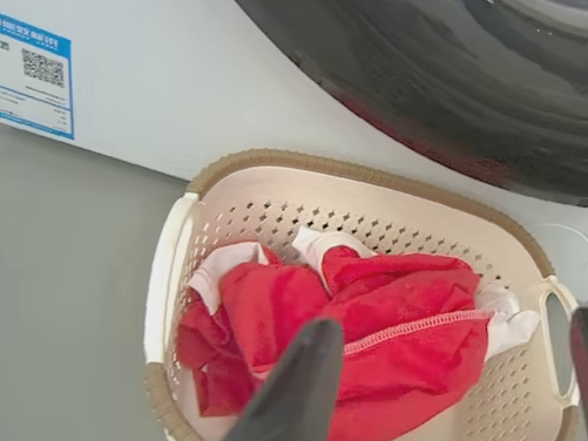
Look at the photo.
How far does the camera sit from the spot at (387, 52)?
Approximately 310 mm
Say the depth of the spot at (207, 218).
Approximately 396 mm
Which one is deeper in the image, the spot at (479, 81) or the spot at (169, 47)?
The spot at (169, 47)
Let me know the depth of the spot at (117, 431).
Approximately 410 mm
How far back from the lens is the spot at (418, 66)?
Approximately 316 mm
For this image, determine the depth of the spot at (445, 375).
Approximately 324 mm
